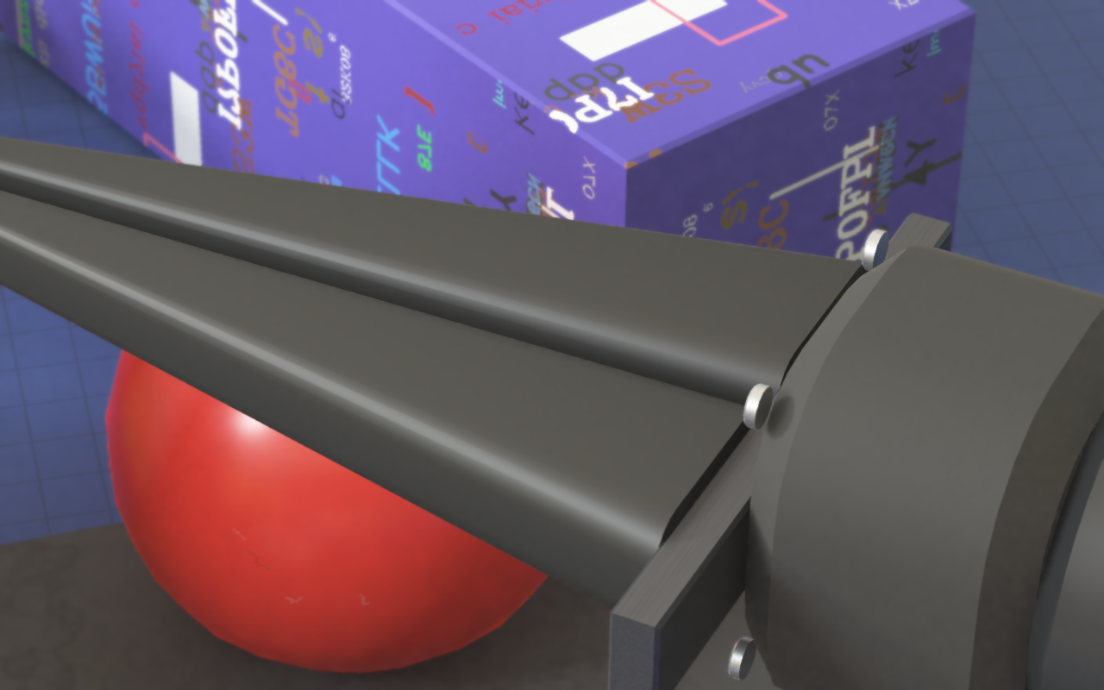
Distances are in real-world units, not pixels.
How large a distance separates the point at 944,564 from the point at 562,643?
0.206 meters

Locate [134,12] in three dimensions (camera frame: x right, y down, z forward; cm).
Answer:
(-8.0, -6.4, 67.5)

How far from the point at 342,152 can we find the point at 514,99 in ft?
0.200

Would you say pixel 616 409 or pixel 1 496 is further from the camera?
pixel 1 496

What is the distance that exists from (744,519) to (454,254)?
0.059 meters

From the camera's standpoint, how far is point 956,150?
0.616 meters

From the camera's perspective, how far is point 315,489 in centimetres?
52.7

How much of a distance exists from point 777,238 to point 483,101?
0.055m

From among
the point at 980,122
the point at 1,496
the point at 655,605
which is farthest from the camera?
the point at 980,122

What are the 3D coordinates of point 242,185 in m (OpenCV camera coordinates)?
(-0.039, -0.020, 0.444)

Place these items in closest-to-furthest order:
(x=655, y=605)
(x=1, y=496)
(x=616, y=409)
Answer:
(x=655, y=605) < (x=616, y=409) < (x=1, y=496)

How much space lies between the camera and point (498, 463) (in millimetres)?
398

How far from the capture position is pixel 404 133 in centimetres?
61.2

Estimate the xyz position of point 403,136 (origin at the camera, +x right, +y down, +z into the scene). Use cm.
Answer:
(-2.6, -3.6, 61.2)

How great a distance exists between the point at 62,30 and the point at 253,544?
201 millimetres

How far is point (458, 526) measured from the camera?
1.335 ft

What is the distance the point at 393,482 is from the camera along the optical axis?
410mm

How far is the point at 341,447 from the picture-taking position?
0.413 m

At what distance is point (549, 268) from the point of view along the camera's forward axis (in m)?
0.428

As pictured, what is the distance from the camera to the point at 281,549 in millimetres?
531

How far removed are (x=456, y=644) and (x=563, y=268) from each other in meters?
0.140

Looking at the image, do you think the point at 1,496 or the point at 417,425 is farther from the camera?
the point at 1,496
